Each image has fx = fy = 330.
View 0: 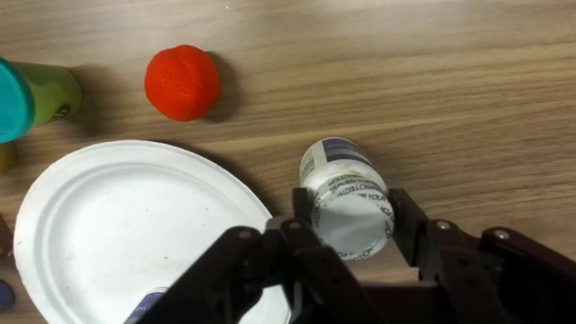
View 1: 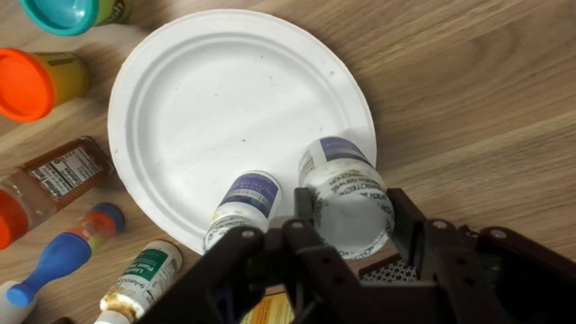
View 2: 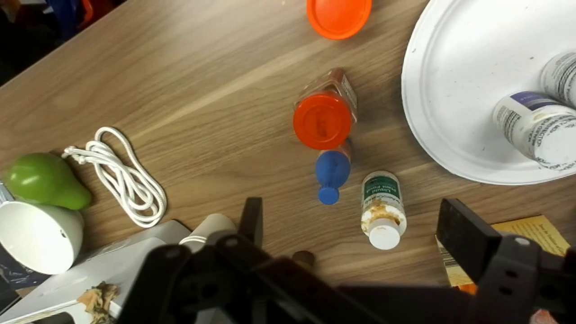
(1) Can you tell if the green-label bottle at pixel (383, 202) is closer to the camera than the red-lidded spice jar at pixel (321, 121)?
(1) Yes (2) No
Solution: (2) No
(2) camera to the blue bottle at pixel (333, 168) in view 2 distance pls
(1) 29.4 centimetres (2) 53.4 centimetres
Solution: (1) 29.4 centimetres
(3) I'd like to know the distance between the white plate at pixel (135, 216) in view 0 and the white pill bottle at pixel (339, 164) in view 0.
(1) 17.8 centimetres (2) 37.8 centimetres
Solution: (1) 17.8 centimetres
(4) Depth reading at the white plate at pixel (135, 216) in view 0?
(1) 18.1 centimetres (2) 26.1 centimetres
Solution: (2) 26.1 centimetres
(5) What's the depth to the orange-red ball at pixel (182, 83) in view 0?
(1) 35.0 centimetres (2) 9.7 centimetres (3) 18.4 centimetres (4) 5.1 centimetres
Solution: (3) 18.4 centimetres
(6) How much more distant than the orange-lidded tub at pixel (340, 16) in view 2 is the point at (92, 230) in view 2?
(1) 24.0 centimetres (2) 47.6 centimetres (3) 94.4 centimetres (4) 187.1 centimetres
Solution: (1) 24.0 centimetres
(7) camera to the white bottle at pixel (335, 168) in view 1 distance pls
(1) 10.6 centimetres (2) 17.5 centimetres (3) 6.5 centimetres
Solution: (2) 17.5 centimetres
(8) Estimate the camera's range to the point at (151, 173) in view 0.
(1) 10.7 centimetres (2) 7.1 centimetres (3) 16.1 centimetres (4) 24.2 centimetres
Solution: (4) 24.2 centimetres
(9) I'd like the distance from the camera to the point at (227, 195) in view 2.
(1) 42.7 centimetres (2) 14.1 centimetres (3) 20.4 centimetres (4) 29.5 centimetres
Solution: (1) 42.7 centimetres
